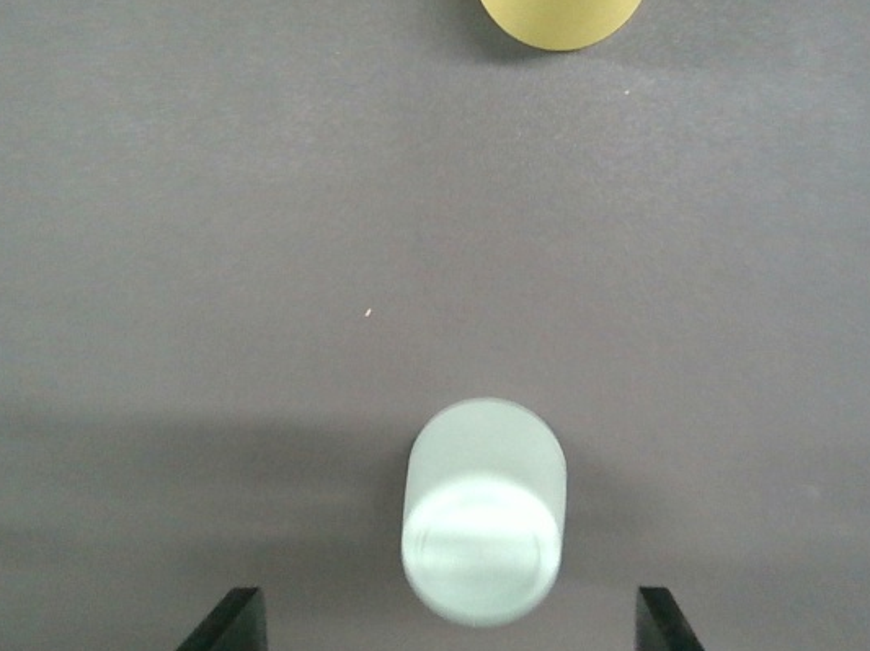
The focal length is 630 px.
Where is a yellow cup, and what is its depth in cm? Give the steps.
Position in the image: (552, 22)
Opposite edges: (497, 22), (625, 22)
Size in pixels = 625 - 497 = 128 px
Physical size: about 5.2 cm
Depth = focal length * physical size / size in pixels = 630 * 5.2 / 128 = 25.6 cm
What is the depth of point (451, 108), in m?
0.270
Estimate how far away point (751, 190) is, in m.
0.272
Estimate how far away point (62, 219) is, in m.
0.283
